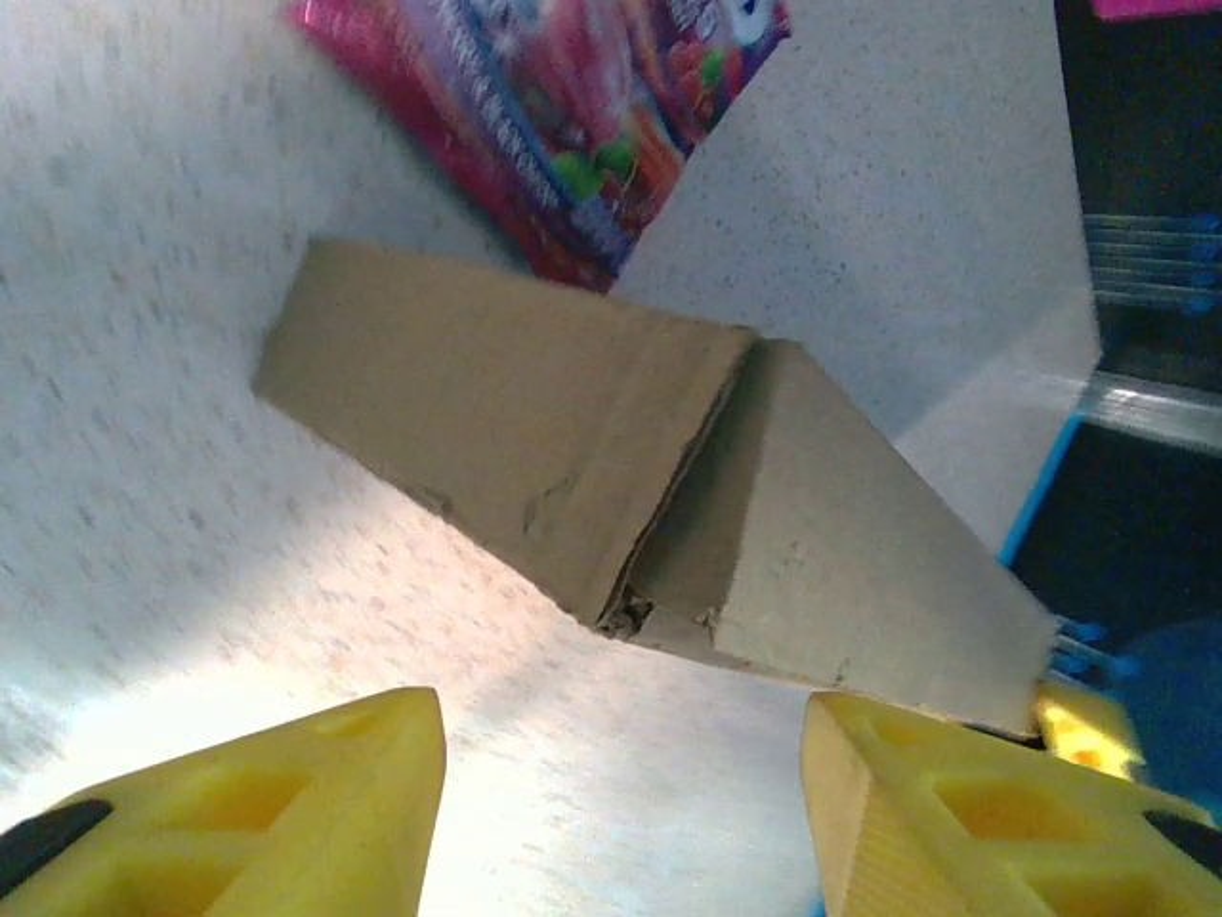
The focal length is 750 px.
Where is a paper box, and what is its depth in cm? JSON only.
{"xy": [673, 469], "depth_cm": 11.4}
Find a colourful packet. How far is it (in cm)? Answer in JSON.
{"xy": [562, 109], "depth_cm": 21.6}
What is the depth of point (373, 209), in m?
0.226
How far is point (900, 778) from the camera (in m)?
0.067
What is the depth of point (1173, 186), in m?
0.558
